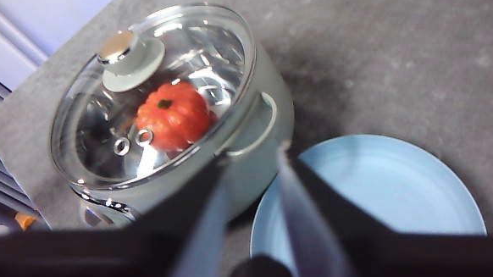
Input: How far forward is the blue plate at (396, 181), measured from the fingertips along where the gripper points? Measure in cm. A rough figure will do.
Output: ~19 centimetres
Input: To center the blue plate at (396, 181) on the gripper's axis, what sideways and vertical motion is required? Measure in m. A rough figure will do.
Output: 0.14 metres to the right, 0.15 metres down
